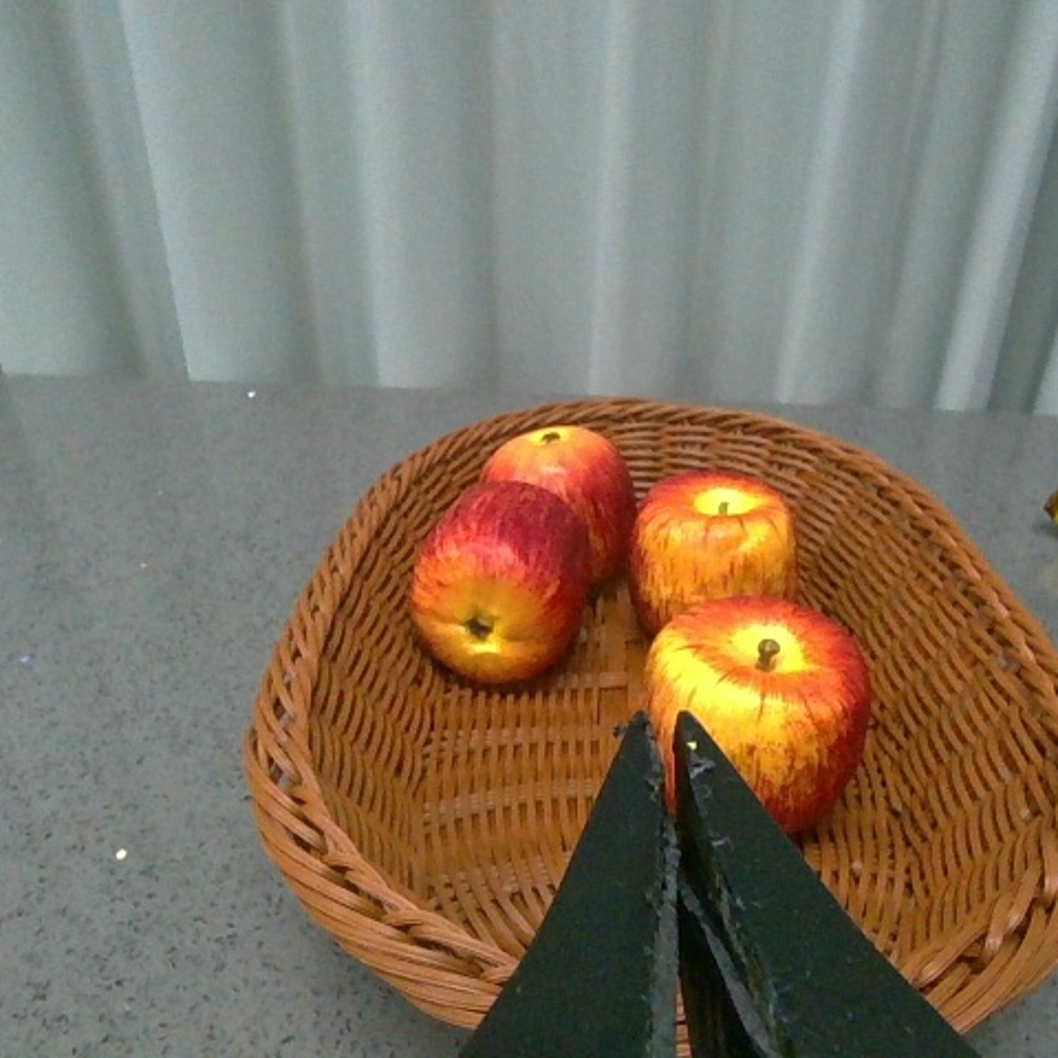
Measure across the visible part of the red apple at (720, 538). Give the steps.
Real size ≈ 6.4 cm
Edges: (629, 562), (791, 520)
Apparent size = √((791 - 629)² + (562 - 520)²) = 167 px
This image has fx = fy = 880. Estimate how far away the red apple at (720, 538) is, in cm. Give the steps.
Depth = focal length · real size / apparent size = 880 · 6.4 / 167 = 33.7 cm
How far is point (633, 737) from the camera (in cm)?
9.0
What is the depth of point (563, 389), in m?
0.69
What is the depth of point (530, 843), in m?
0.27
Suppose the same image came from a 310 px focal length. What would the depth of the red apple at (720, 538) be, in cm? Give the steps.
Depth = focal length · real size / apparent size = 310 · 6.4 / 167 = 11.9 cm
